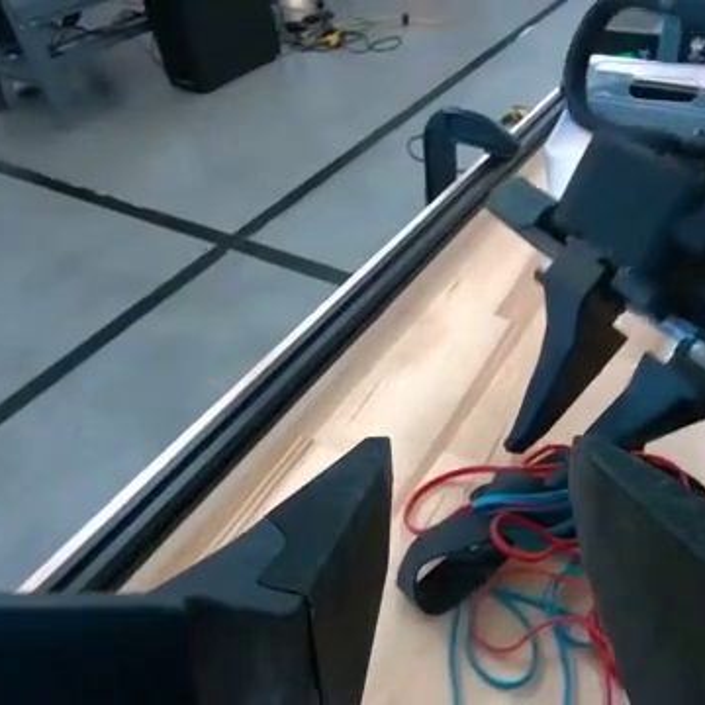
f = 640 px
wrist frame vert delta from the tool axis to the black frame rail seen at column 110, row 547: 13.2 cm down
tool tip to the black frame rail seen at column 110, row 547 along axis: 15.4 cm
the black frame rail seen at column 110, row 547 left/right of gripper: left
